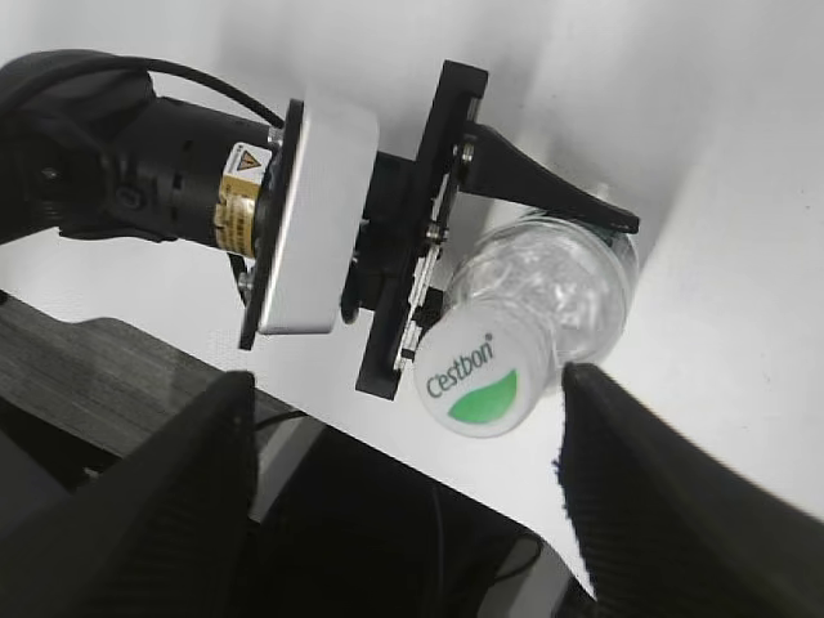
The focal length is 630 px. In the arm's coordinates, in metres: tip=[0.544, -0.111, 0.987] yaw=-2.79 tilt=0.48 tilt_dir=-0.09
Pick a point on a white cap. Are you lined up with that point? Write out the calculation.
White cap: at (482, 361)
Where the gripper would land: (472, 356)
Gap right in the picture ≈ 0.003 m
Gap up in the picture ≈ -0.001 m
Picture right, in the arm's axes = (cos(yaw), sin(yaw)) = (cos(-2.79), sin(-2.79)) = (-0.939, -0.344)
Picture up, in the arm's axes = (-sin(yaw), cos(yaw)) = (0.344, -0.939)
Move = gap right × picture right + gap up × picture up = 0.003 × (-0.939, -0.344) + (-0.001) × (0.344, -0.939) = (-0.003, 0.000) m
Target = tip + move = (0.544, -0.111) + (-0.003, 0.000) = (0.541, -0.111) m
Distance to move = √((-0.003)² + 0.000²) = 0.003 m
Lined up (within 0.02 m)? 0.003 < 0.02, so yes
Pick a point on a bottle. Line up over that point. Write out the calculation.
Bottle: at (538, 299)
Where the gripper would land: (472, 356)
Gap right in the picture ≈ 0.005 m
Gap up in the picture ≈ 0.003 m
Picture right, in the arm's axes = (cos(yaw), sin(yaw)) = (cos(-2.79), sin(-2.79)) = (-0.939, -0.344)
Picture up, in the arm's axes = (-sin(yaw), cos(yaw)) = (0.344, -0.939)
Move = gap right × picture right + gap up × picture up = 0.005 × (-0.939, -0.344) + 0.003 × (0.344, -0.939) = (-0.004, -0.005) m
Target = tip + move = (0.544, -0.111) + (-0.004, -0.005) = (0.540, -0.116) m
Distance to move = √((-0.004)² + (-0.005)²) = 0.006 m
Lined up before the move (within 0.02 m)? 0.006 < 0.02, so yes
